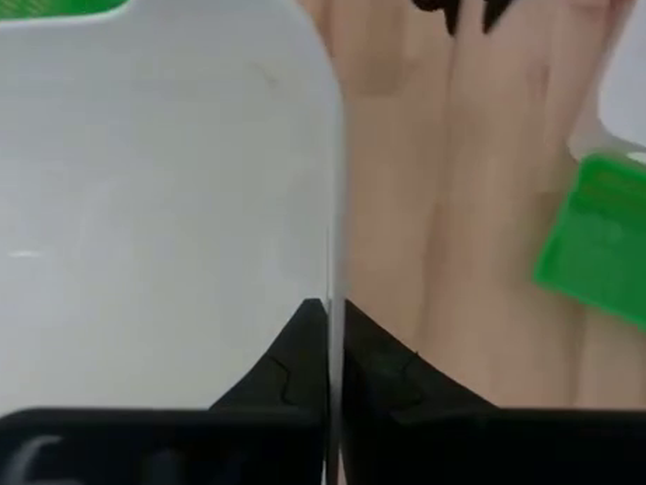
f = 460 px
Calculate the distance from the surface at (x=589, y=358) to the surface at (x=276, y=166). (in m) roughly 0.362 m
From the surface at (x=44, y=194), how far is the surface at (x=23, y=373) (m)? roughly 0.079 m
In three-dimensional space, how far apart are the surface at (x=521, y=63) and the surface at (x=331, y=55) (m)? roughly 0.186 m
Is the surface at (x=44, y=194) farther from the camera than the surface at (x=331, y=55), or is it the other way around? the surface at (x=331, y=55)
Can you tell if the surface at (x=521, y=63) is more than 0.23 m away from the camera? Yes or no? yes
